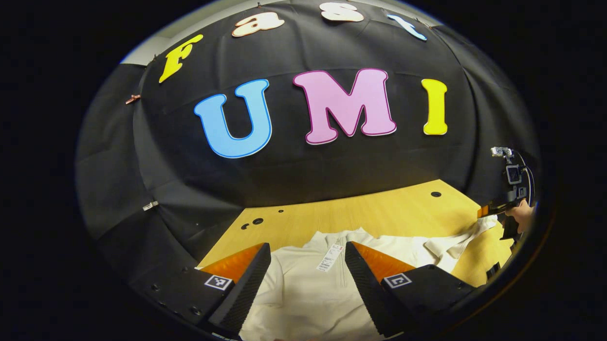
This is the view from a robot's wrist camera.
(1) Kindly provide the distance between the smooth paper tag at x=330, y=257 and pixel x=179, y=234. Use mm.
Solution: 807 mm
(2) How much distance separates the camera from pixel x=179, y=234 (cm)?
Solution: 59.3 cm
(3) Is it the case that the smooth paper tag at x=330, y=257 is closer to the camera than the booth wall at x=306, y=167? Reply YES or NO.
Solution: YES
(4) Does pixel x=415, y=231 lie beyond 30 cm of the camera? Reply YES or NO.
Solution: YES
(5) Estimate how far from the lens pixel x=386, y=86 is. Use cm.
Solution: 43.7 cm
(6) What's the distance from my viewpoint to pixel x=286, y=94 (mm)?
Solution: 485 mm
